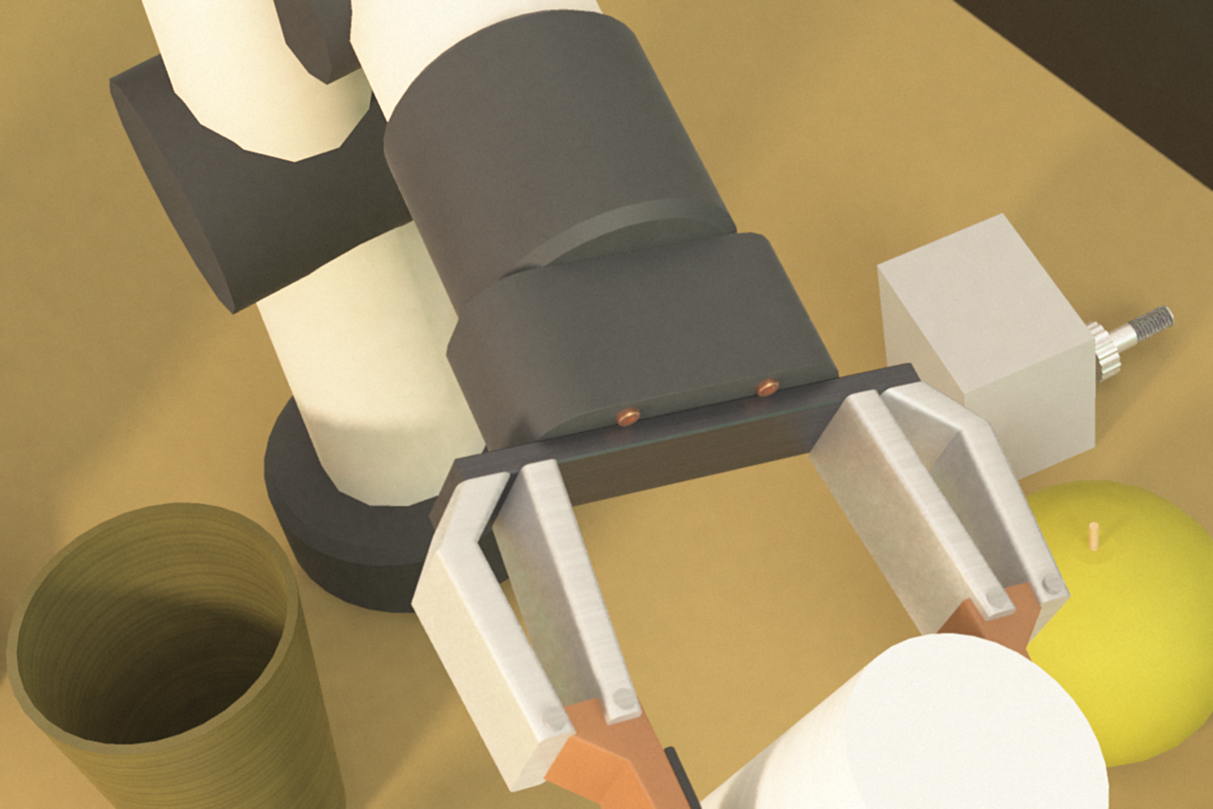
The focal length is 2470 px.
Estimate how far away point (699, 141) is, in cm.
91.4
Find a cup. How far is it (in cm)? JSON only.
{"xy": [174, 661], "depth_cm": 74.5}
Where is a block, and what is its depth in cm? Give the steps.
Pixel: (995, 340)
Endpoints: (915, 249), (1069, 458)
Apparent span = √((1069 − 915)² + (458 − 249)²) = 260 px
Physical span ≈ 8.4 cm
Depth = focal length × physical span / apparent span = 2470 × 8.4 / 260 = 79.8 cm
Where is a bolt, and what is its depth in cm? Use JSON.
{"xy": [1125, 339], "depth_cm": 81.0}
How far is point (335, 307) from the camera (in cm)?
70.9
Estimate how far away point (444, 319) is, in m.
0.75
